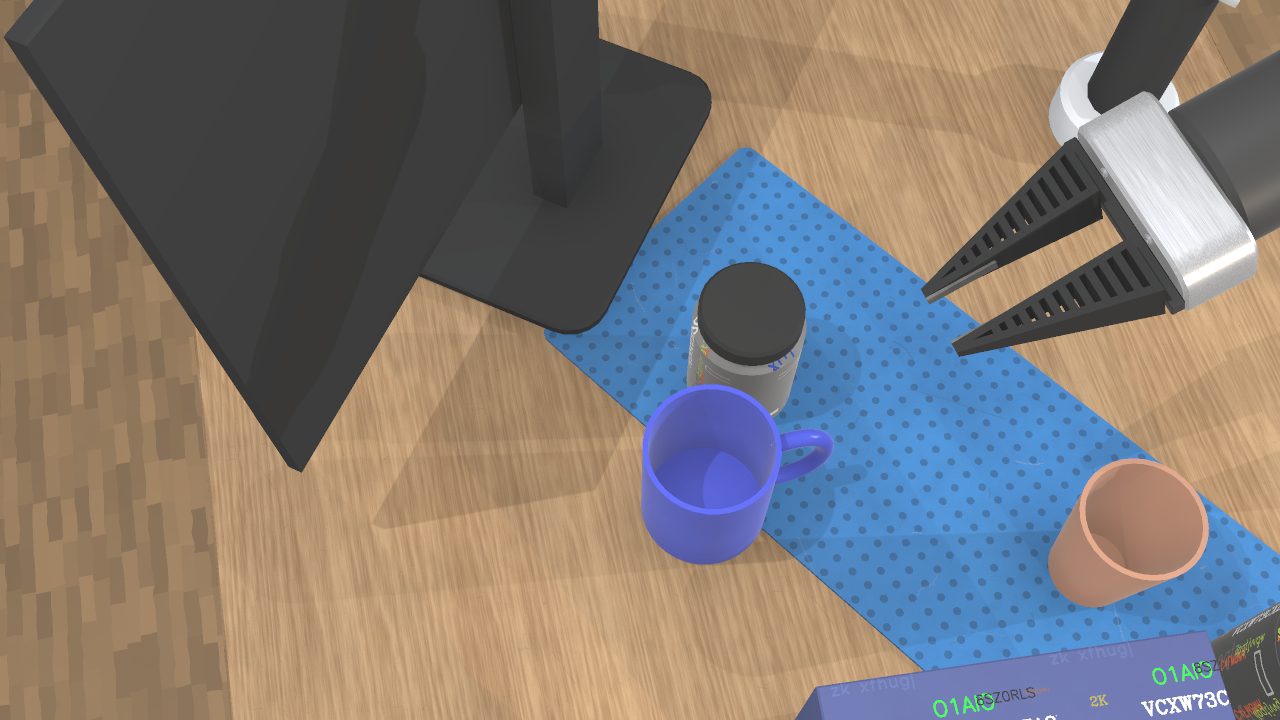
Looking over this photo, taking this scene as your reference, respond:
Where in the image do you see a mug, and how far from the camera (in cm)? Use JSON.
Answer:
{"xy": [716, 470], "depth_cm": 80.7}

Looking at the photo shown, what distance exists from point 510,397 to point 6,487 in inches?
35.04

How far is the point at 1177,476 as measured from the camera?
71.2 centimetres

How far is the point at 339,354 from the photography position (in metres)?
0.68

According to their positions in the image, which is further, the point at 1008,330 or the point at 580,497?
the point at 580,497

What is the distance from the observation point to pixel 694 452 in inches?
31.96

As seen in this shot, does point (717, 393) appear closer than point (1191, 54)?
Yes

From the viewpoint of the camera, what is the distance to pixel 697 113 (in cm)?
91.1

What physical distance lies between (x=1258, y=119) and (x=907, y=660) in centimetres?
37.9

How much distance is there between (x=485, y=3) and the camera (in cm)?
68.1

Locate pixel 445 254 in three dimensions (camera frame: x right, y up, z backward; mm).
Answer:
(-127, 69, -862)

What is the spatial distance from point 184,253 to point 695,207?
0.45 metres

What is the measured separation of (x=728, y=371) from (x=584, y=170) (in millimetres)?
208

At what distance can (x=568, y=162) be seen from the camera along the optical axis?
0.84 metres

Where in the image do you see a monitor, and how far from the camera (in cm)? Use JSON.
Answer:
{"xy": [363, 166], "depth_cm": 61.9}

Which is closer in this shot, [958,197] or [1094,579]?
[1094,579]

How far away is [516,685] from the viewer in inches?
29.83

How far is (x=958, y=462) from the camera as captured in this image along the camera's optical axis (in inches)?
32.07

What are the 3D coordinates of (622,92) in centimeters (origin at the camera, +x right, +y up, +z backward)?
(-1.2, 18.5, -91.8)
